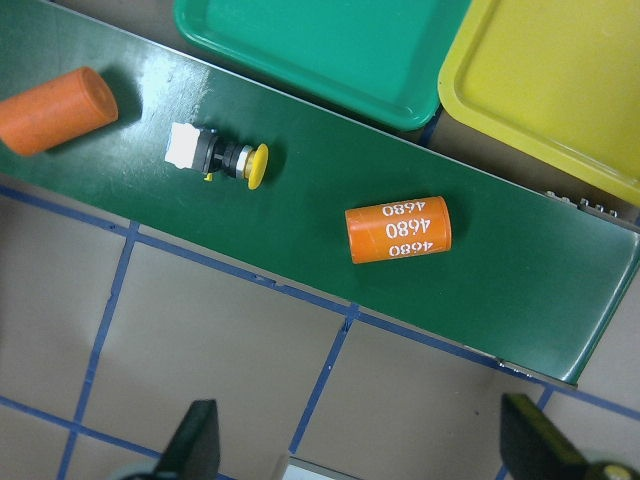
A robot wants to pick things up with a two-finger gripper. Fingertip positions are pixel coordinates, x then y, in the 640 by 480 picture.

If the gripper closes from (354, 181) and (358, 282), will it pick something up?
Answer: Yes

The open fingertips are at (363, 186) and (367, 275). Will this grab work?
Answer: Yes

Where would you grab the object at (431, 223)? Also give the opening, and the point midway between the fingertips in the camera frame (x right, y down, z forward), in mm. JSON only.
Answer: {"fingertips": [[391, 188], [400, 265]], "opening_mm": 66, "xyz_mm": [62, -10, 394]}

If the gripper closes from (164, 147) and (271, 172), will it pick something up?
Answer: Yes

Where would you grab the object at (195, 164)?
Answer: [[168, 132], [268, 180]]

